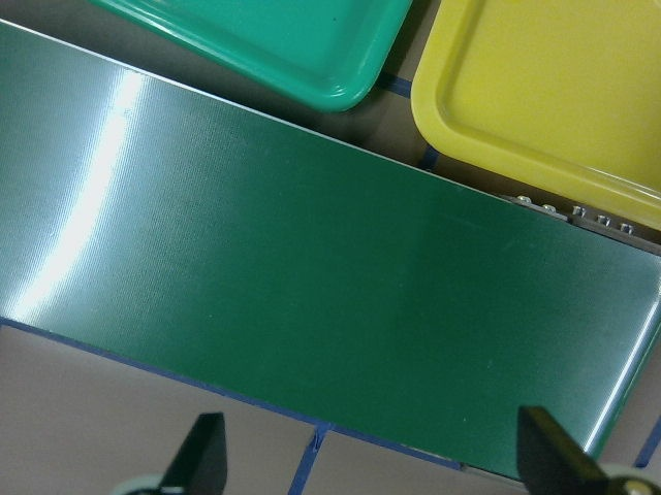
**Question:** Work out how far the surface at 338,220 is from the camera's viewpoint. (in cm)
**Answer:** ~25.2 cm

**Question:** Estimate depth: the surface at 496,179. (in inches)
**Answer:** ~12.4 in

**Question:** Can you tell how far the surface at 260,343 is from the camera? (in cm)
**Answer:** ~26.7 cm

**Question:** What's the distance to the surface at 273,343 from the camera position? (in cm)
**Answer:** ~26.7 cm

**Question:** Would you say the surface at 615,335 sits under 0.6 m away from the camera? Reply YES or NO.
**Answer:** YES

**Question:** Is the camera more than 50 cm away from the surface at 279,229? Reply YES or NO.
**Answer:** NO

